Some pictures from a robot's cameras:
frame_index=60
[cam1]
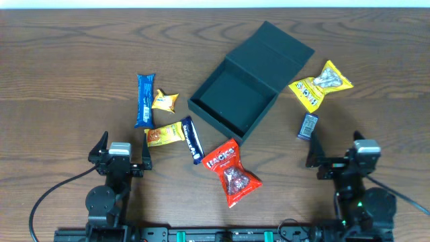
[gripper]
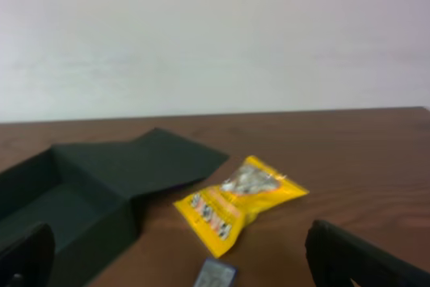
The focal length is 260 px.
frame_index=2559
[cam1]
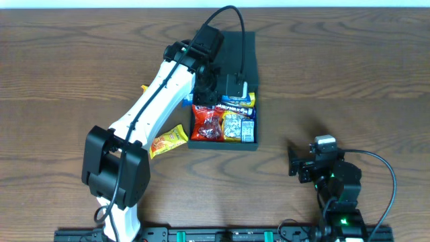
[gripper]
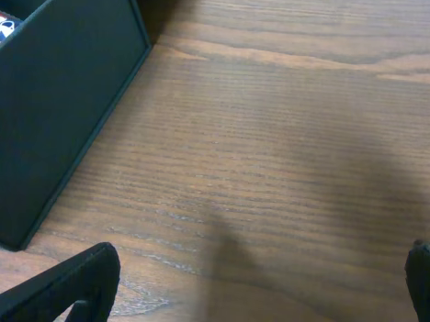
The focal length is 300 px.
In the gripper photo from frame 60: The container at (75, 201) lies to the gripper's left.
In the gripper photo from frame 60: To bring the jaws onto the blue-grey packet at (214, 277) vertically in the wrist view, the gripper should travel 182mm down.
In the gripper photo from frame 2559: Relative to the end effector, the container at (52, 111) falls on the left.
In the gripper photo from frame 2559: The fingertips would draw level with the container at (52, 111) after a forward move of 88mm.
